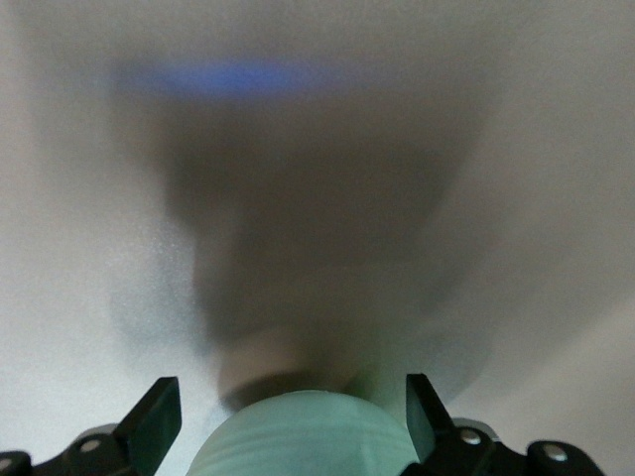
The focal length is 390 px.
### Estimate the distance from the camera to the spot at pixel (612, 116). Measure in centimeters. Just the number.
11.4

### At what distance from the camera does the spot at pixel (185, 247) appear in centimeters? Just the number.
13.6

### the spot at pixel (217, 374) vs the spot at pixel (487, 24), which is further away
spot at pixel (217, 374)

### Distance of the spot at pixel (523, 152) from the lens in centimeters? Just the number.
12.0

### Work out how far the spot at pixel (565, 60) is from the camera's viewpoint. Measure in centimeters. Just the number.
10.3

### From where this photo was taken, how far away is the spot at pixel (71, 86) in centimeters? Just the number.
9.9

